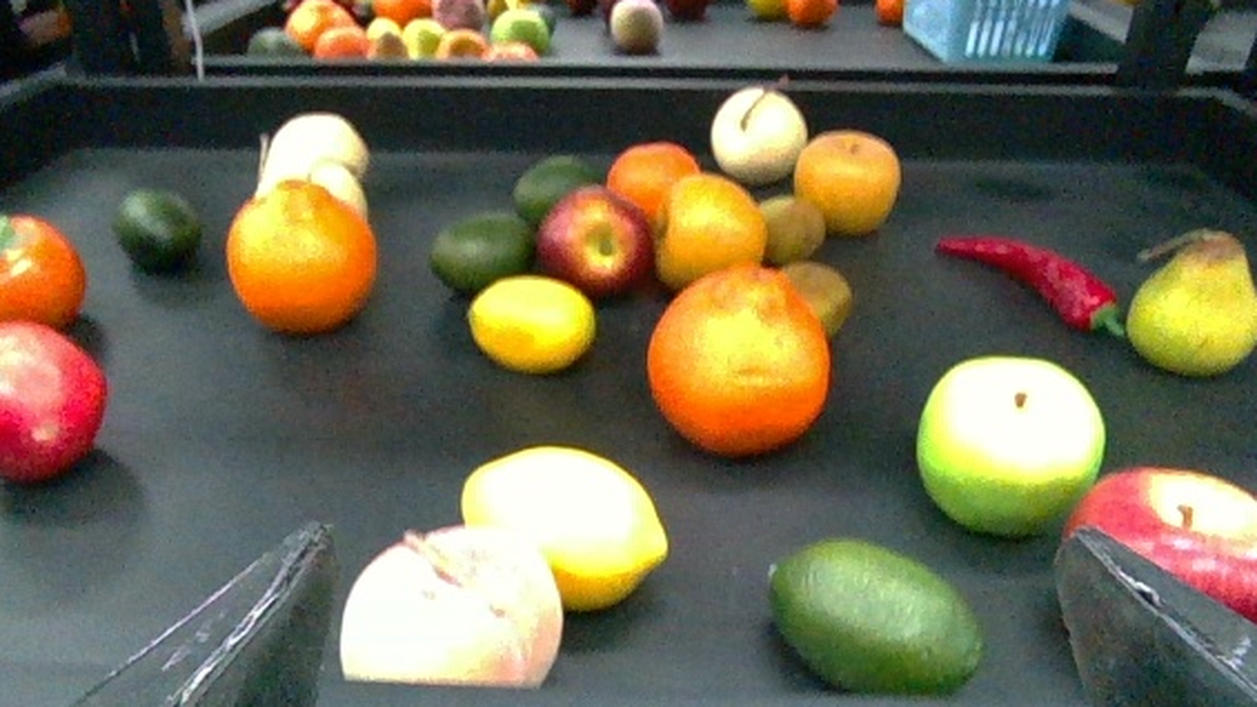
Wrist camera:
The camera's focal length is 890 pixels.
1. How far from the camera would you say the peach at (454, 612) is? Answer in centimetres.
30.6cm from the camera.
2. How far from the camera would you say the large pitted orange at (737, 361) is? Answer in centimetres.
45.7cm from the camera.
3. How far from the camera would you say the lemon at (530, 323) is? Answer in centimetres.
55.1cm from the camera.
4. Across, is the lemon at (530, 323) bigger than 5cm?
Yep.
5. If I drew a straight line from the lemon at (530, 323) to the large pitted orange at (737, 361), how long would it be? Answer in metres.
Estimated: 0.151m.
